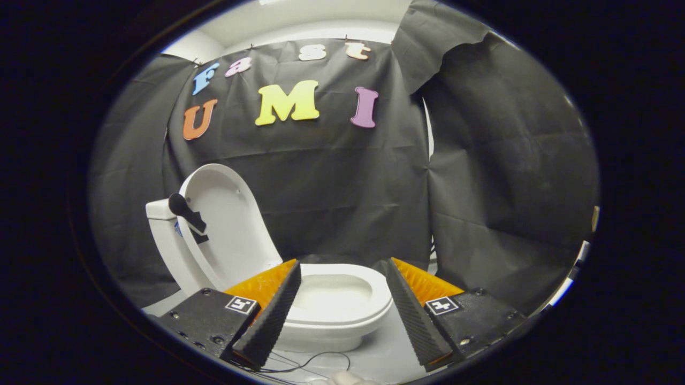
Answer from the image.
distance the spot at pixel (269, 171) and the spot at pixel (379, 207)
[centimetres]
About 73.4 cm.
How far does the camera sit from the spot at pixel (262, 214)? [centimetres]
That's 103.8 cm.
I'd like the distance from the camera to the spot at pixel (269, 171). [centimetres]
Close to 98.6 cm.
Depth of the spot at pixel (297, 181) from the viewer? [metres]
1.018 m or so.
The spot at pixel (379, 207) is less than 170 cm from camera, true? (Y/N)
Y
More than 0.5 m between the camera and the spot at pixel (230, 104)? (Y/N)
Y
